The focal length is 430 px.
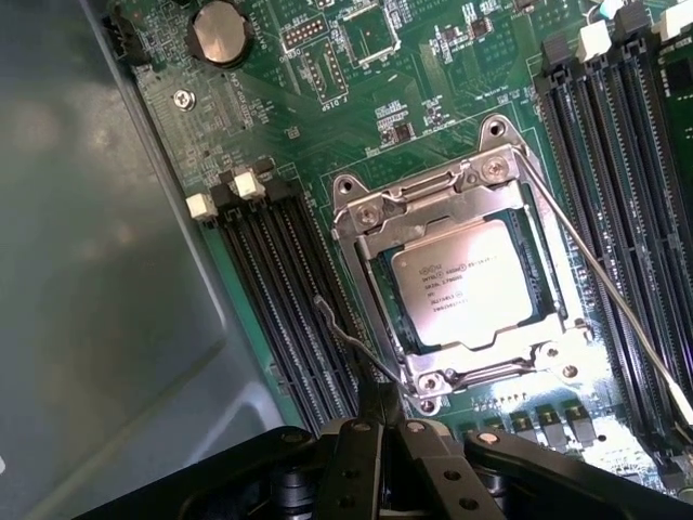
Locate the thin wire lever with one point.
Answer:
(344, 335)

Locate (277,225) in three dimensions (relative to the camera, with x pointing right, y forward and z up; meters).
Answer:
(-0.026, 0.166, 0.015)

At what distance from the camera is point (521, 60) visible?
139 mm

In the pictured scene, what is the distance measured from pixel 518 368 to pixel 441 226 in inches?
2.42

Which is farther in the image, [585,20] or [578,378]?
[578,378]

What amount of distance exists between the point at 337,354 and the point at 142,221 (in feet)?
0.29

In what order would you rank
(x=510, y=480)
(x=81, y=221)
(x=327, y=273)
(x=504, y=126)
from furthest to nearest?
(x=327, y=273) → (x=504, y=126) → (x=81, y=221) → (x=510, y=480)

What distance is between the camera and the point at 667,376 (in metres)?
0.15

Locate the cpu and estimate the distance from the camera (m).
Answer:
[466,284], 0.153 m

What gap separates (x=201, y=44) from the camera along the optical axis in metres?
0.15

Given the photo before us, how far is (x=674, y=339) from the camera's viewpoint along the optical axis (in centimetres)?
15.0

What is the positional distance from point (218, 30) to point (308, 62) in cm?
3.3

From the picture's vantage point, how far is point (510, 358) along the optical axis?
158mm

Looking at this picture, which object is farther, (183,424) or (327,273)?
(327,273)

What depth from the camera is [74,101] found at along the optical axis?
133mm

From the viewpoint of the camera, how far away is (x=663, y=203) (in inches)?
5.46

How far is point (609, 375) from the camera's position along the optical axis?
15.9cm

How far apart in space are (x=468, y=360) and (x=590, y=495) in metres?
0.08

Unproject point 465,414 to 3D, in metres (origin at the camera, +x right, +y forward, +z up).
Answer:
(0.048, 0.173, -0.061)
